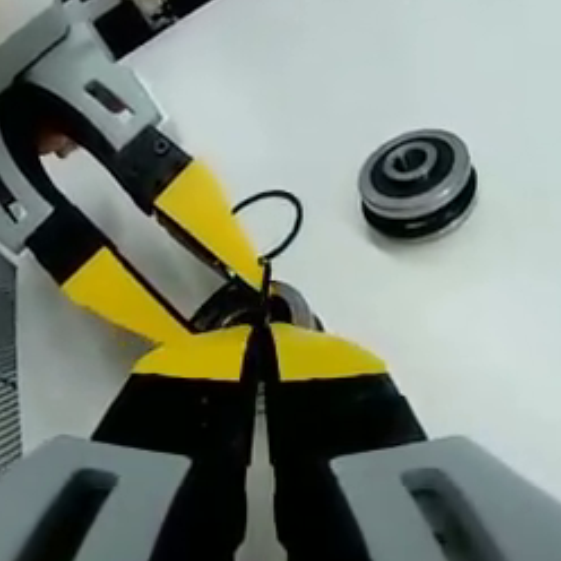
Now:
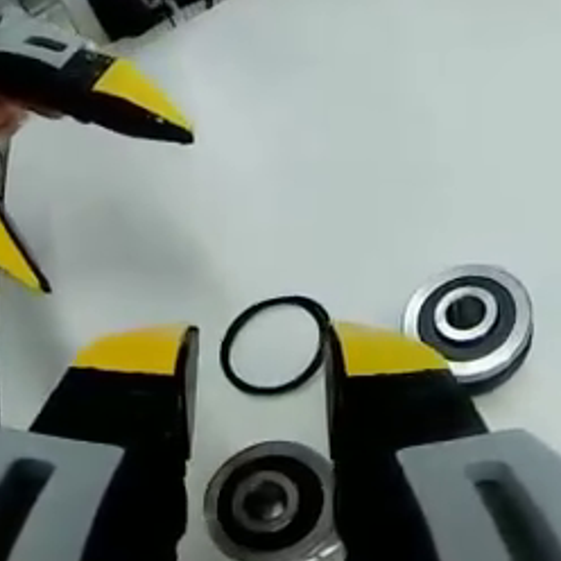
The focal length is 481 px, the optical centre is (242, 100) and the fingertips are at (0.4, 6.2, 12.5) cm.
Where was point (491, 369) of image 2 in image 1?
[431, 205]
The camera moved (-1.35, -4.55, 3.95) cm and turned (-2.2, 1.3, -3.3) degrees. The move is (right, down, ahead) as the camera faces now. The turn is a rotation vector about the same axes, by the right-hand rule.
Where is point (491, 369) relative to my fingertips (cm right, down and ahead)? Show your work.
Same point in image 1: (431, 205)
Lens distortion: too large to triangulate
Estimated depth ≈ 10.9 cm
Right of the camera ≈ 7.2 cm
Down from the camera ≈ 7.7 cm
Offset = (right, down, depth) − fingertips = (7.2, 7.7, 10.9) − (0.4, 6.2, 12.5) = (6.8, 1.5, -1.6) cm
Would closing now pinch that exact spot? no
